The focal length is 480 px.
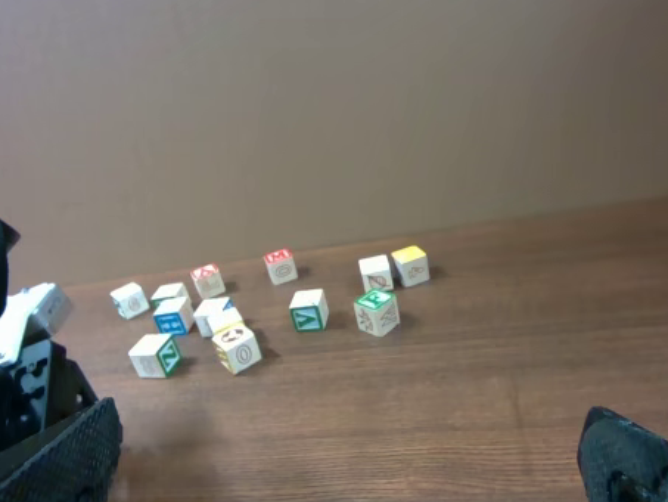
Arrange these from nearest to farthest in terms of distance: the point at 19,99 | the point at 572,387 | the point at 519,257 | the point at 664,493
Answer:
the point at 664,493, the point at 572,387, the point at 519,257, the point at 19,99

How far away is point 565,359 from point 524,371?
0.111ft

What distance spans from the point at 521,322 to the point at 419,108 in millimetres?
277

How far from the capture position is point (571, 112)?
53.6cm

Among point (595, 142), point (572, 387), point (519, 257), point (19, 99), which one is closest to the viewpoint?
point (572, 387)

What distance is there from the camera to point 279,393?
0.395m

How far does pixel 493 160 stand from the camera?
57.1 centimetres

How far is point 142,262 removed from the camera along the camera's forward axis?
0.693 m

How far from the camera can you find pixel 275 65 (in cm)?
55.0

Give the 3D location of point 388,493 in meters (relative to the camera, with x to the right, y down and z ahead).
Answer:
(0.033, 0.148, 0.288)

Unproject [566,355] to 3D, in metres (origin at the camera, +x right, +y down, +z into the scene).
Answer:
(0.180, 0.080, 0.362)

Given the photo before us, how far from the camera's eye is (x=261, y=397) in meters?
0.396

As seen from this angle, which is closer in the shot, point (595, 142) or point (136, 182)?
point (595, 142)

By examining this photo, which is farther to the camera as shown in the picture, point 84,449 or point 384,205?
point 384,205

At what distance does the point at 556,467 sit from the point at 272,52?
48.6 cm

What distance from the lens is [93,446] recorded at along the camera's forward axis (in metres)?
0.087

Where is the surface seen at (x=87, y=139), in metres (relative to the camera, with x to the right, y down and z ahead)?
(-0.313, -0.142, 0.616)

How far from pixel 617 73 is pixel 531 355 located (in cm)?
34.8

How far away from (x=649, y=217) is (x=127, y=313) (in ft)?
2.018

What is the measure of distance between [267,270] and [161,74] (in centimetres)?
26.6

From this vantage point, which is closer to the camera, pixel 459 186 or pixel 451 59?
pixel 451 59

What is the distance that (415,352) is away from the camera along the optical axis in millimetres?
406

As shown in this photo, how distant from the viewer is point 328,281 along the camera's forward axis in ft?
1.826
